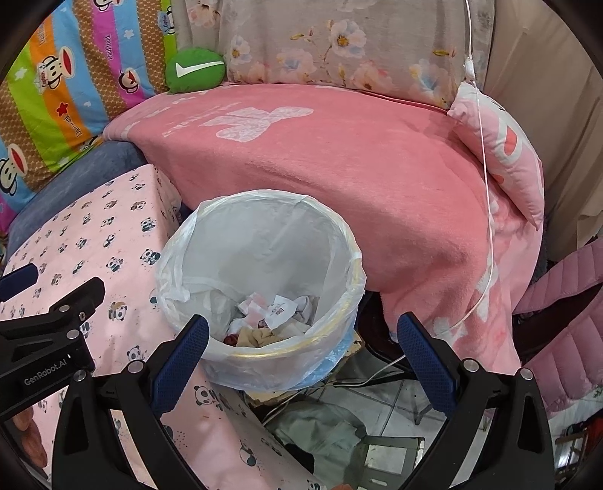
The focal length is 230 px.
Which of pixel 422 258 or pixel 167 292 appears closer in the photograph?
pixel 167 292

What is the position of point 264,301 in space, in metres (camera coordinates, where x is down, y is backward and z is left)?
(0.098, -0.466, 0.079)

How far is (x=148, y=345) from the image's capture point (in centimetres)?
19.6

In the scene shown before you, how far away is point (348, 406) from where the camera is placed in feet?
2.49

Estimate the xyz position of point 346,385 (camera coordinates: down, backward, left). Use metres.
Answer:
(0.511, -0.796, -0.170)

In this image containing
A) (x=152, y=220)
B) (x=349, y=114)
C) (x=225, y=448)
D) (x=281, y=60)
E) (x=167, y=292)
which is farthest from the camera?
(x=281, y=60)

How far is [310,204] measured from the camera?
323 mm

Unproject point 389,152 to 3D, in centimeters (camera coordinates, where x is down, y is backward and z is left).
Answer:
(-19.1, -39.0, -16.3)

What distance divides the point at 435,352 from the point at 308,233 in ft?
0.96

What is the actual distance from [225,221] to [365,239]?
0.22 metres

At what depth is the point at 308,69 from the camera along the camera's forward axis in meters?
0.77

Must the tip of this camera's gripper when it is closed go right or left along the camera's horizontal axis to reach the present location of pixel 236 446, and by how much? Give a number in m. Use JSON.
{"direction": "left", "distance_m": 0.061}

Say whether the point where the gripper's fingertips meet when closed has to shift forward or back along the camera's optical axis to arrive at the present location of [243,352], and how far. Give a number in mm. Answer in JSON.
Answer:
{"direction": "forward", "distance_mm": 60}

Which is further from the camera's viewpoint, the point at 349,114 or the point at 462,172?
the point at 349,114

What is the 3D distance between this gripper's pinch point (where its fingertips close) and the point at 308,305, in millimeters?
312

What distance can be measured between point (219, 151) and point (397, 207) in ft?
1.13

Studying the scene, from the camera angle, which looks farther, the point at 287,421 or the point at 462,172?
the point at 287,421

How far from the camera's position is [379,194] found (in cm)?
31.3

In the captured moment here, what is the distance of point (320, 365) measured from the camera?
9.85 inches

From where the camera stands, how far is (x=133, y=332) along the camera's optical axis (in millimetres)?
203

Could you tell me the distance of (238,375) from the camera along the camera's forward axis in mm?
208

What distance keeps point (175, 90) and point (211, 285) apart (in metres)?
1.20

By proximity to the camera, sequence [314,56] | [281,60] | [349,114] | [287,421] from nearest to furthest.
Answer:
[287,421] < [349,114] < [314,56] < [281,60]

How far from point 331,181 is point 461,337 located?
0.34m

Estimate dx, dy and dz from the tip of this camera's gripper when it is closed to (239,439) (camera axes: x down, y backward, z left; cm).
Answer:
(13.7, -3.2, 6.0)

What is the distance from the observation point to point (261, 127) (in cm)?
45.8

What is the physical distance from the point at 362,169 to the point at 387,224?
10.5cm
